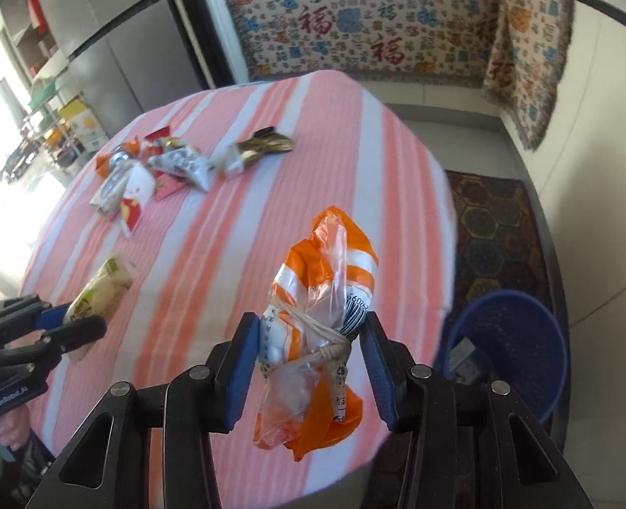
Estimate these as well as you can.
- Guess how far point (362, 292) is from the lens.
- About 0.111 m.
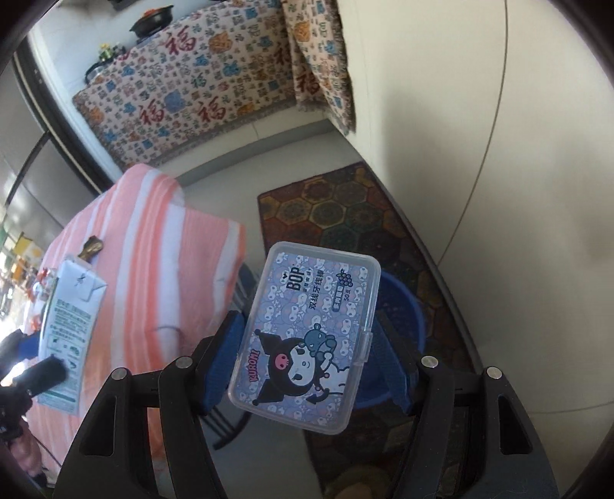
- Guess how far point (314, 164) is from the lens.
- About 1.002 m.
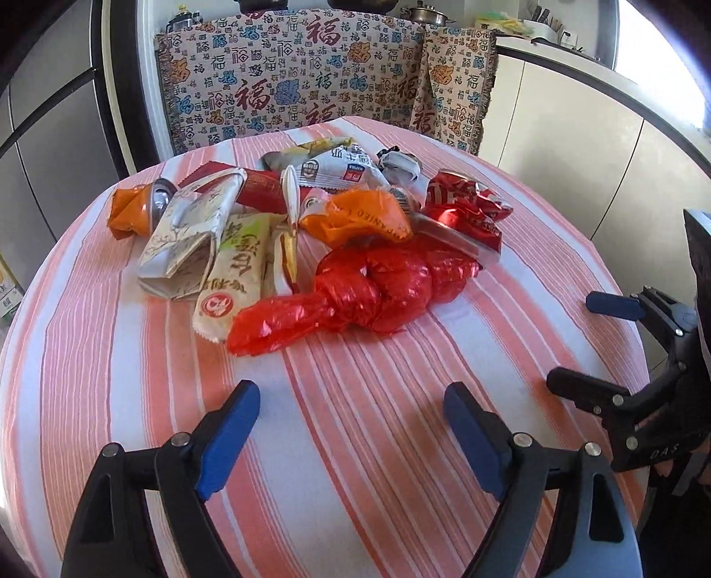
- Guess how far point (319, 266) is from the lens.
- About 0.132 m.
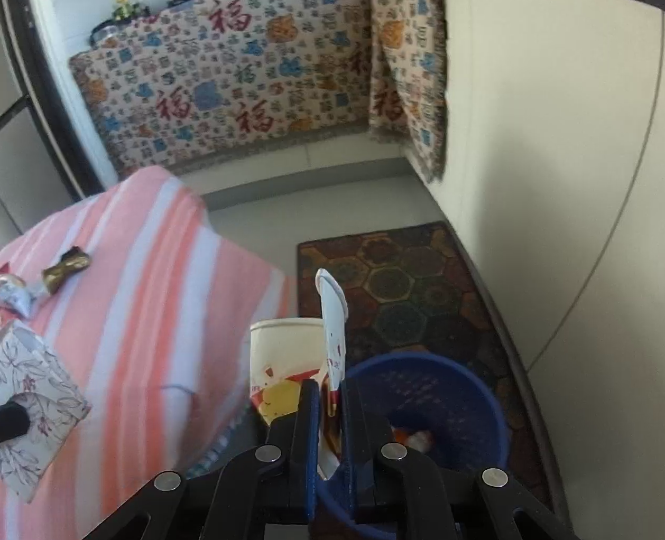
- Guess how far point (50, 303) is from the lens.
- About 0.287 m.
